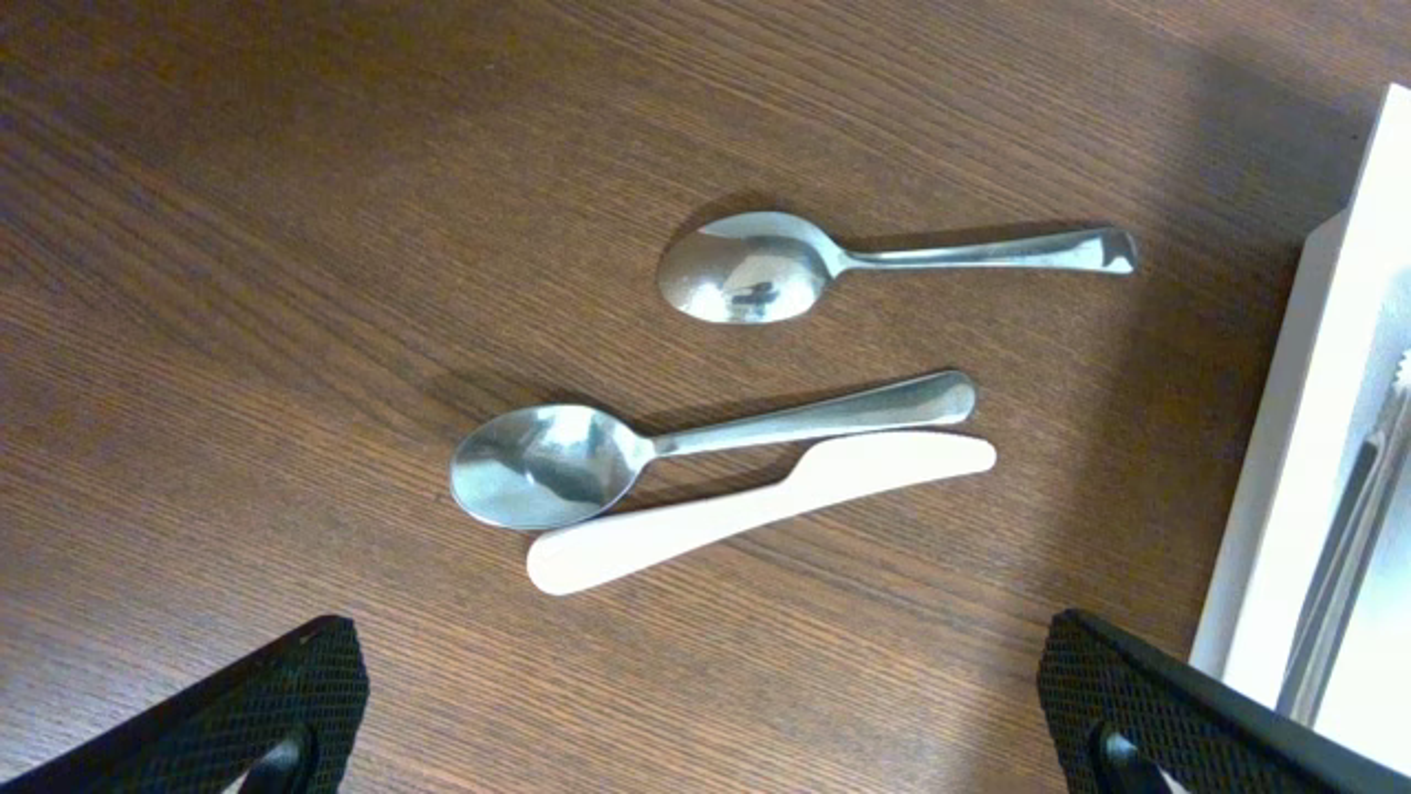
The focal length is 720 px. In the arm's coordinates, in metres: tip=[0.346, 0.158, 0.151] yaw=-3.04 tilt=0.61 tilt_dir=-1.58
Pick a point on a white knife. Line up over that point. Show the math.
White knife: pixel (585, 554)
Going straight down, the gripper lands at: (668, 562)
Offset right in the picture: about -0.029 m
Offset up in the picture: about 0.002 m
Picture right, in the arm's axes = (cos(yaw), sin(yaw)) = (cos(-3.04), sin(-3.04)) = (-0.995, -0.101)
Picture up, in the arm's axes = (-sin(yaw), cos(yaw)) = (0.101, -0.995)
Move = offset right * picture right + offset up * picture up = -0.029 * (-0.995, -0.101) + 0.002 * (0.101, -0.995) = (0.029, 0.001) m
New position = tip + move = (0.346, 0.158) + (0.029, 0.001) = (0.375, 0.159) m
Distance to move = sqrt(0.029^2 + 0.001^2) = 0.029 m
Lined up already (within 0.02 m)? 0.029 >= 0.02, so no
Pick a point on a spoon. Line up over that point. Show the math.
Spoon: pixel (752, 267)
Going straight down, the gripper lands at: (668, 562)
Offset right in the picture: about 0.028 m
Offset up in the picture: about 0.107 m
Picture right, in the arm's axes = (cos(yaw), sin(yaw)) = (cos(-3.04), sin(-3.04)) = (-0.995, -0.101)
Picture up, in the arm's axes = (-sin(yaw), cos(yaw)) = (0.101, -0.995)
Move = offset right * picture right + offset up * picture up = 0.028 * (-0.995, -0.101) + 0.107 * (0.101, -0.995) = (-0.017, -0.109) m
New position = tip + move = (0.346, 0.158) + (-0.017, -0.109) = (0.329, 0.049) m
Distance to move = sqrt((-0.017)^2 + (-0.109)^2) = 0.110 m
Lined up already (within 0.02 m)? 0.110 >= 0.02, so no
